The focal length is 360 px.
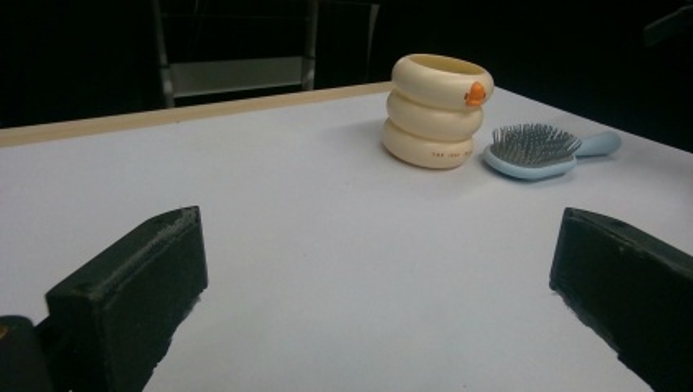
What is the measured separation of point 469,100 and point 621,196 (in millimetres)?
215

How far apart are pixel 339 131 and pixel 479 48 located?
991mm

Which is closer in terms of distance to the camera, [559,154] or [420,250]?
[420,250]

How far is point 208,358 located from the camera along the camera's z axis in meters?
0.173

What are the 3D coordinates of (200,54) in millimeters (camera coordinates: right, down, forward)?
(-675, -656, 1643)

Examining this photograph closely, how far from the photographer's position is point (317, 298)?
0.702 feet

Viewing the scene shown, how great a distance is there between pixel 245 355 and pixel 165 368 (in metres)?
0.037

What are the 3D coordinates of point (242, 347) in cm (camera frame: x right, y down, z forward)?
(-5.2, 7.8, 18.0)

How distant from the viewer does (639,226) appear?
1.098 feet

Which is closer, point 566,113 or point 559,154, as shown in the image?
point 559,154

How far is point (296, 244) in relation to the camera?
252 mm

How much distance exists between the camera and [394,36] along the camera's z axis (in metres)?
1.626

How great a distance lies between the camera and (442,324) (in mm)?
210

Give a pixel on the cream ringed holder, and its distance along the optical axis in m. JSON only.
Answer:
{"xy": [438, 113], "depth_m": 0.338}

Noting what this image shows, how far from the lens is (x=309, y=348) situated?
0.606 ft

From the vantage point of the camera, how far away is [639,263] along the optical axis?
0.067 metres

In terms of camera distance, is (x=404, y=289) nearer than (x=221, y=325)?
No

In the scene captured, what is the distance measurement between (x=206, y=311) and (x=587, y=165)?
468 millimetres
